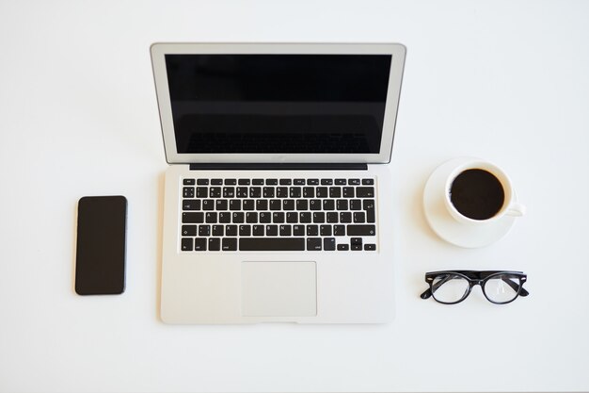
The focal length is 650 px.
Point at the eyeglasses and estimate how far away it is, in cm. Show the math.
Pixel: (471, 278)
Endpoints: (421, 293), (522, 285)
Apparent span = √((522 − 421)² + (293 − 285)²) = 101 px
Real span ≈ 14.1 cm
Depth = focal length × real span ÷ apparent span = 650 × 14.1 ÷ 101 = 90.7 cm
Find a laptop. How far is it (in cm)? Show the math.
Pixel: (277, 181)
Endpoints: (277, 320), (278, 43)
Apparent span = √((278 − 277)² + (320 − 43)²) = 277 px
Real span ≈ 38.1 cm
Depth = focal length × real span ÷ apparent span = 650 × 38.1 ÷ 277 = 89.4 cm
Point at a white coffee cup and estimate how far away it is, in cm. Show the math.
Pixel: (480, 193)
Endpoints: (446, 182), (525, 209)
Apparent span = √((525 − 446)² + (209 − 182)²) = 83 px
Real span ≈ 11.3 cm
Depth = focal length × real span ÷ apparent span = 650 × 11.3 ÷ 83 = 88.5 cm
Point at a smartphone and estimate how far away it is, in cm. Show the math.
Pixel: (101, 245)
Endpoints: (98, 294), (103, 196)
Apparent span = √((103 − 98)² + (294 − 196)²) = 98 px
Real span ≈ 13.7 cm
Depth = focal length × real span ÷ apparent span = 650 × 13.7 ÷ 98 = 90.9 cm
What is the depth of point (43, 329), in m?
0.899
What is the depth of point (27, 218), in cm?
92.2
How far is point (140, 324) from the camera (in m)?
0.897
